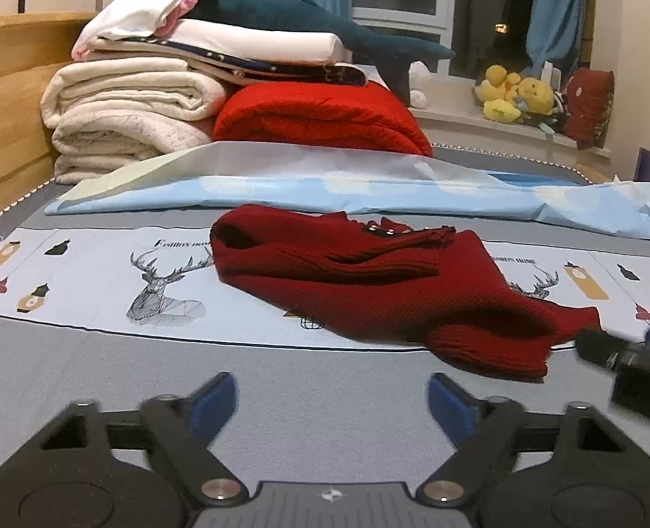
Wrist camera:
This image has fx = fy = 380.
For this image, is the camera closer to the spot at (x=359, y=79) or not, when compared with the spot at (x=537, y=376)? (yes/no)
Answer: no
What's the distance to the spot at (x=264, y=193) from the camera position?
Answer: 84.8 cm
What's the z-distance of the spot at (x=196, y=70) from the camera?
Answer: 92.1 cm
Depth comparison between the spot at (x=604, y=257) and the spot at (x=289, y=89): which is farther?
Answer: the spot at (x=289, y=89)
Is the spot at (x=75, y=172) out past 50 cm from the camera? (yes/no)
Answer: yes
